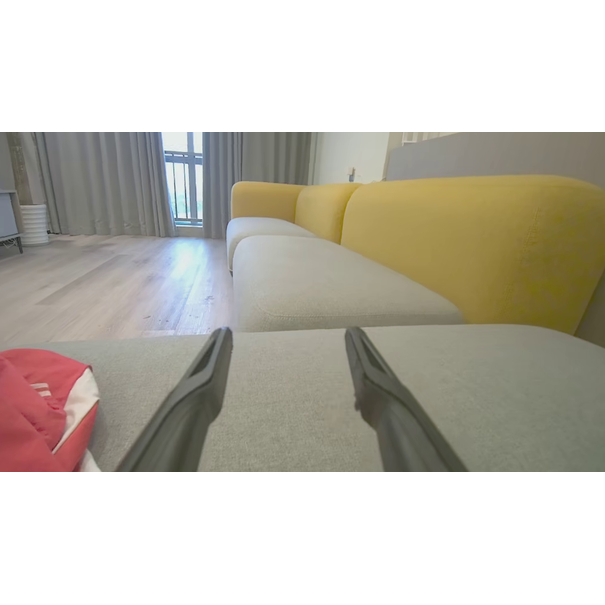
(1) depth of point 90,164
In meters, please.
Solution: Roughly 2.99 m
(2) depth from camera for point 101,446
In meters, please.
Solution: Roughly 0.22 m
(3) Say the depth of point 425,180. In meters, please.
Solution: Roughly 1.13 m
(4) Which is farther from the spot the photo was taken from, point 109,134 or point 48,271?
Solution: Point 109,134
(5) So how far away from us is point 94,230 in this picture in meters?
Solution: Roughly 3.19 m
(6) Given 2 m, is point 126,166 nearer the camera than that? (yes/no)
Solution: No
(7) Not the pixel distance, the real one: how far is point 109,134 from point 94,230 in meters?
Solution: Roughly 1.05 m
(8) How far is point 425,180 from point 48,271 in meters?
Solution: Roughly 2.30 m
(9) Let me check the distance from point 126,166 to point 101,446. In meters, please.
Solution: Roughly 3.77 m
